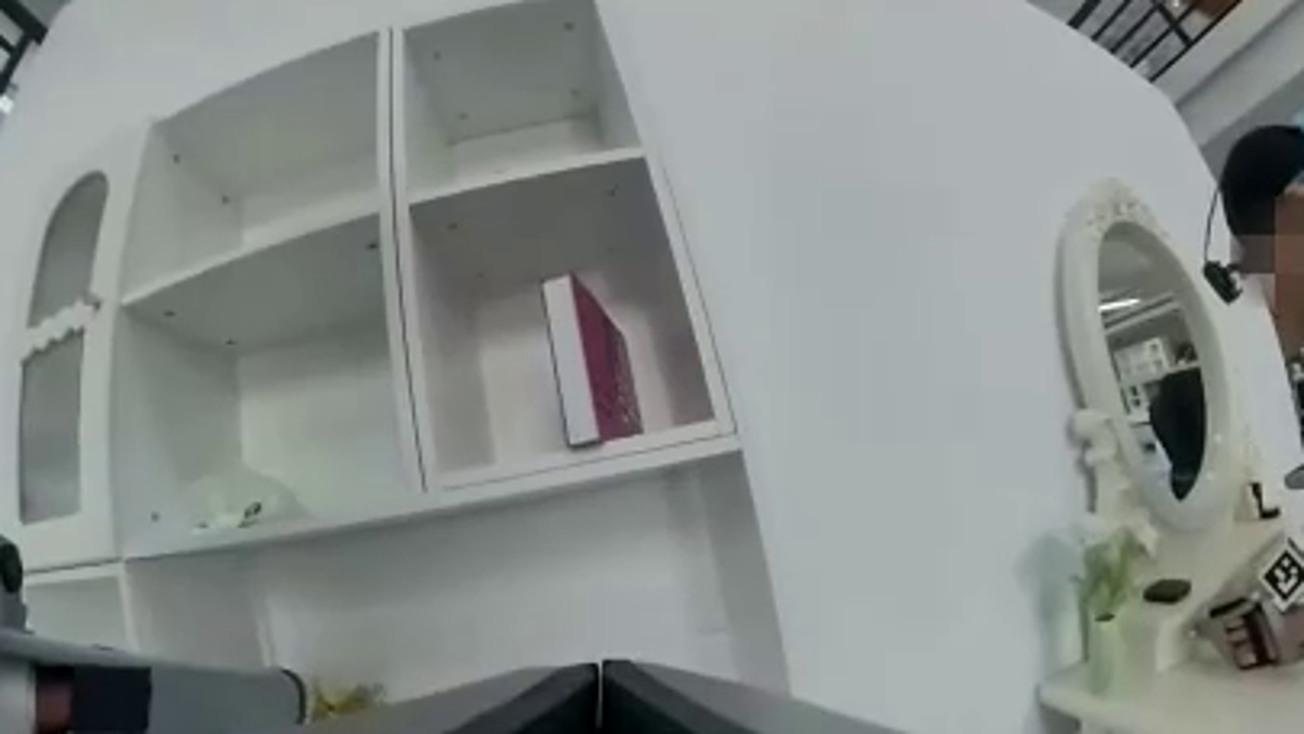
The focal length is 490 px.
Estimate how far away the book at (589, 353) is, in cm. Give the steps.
Physical size ≈ 16.3 cm
Opposite edges: (573, 273), (607, 444)
Size in pixels = √((607 - 573)² + (444 - 273)²) = 174 px
Distance = focal length · physical size / size in pixels = 490 · 16.3 / 174 = 45.9 cm
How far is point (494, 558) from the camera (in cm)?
63.7
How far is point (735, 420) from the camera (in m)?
0.423
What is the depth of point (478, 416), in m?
0.599
